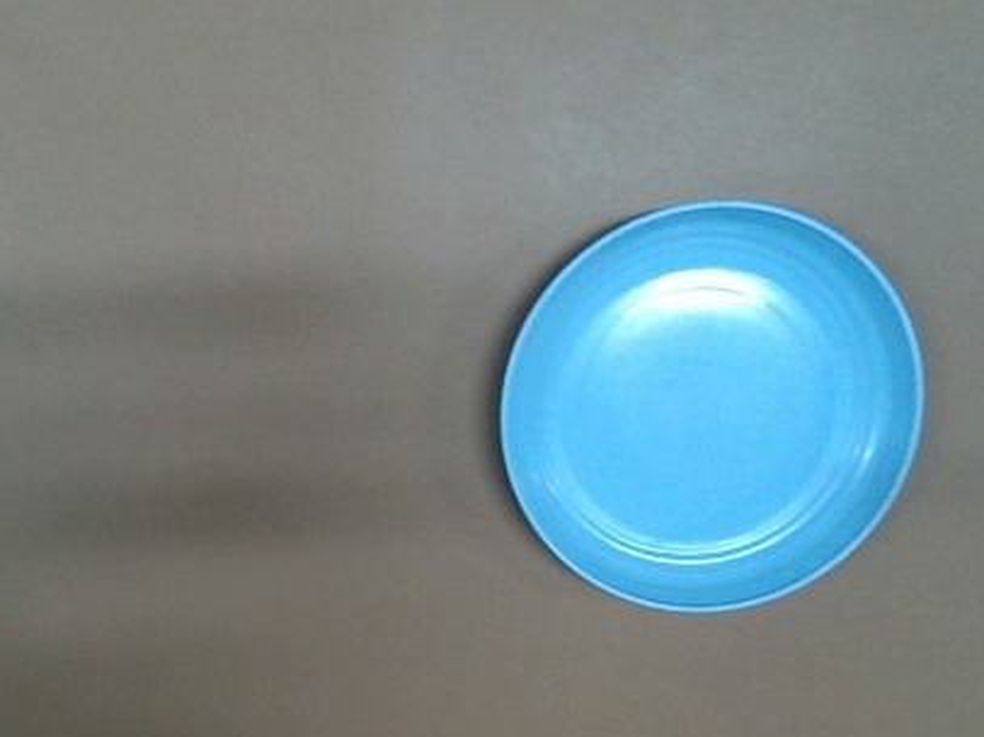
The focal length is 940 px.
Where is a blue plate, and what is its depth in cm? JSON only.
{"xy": [711, 418], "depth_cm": 46.0}
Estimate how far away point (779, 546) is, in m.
0.467
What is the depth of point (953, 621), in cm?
48.5
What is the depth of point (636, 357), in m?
0.454
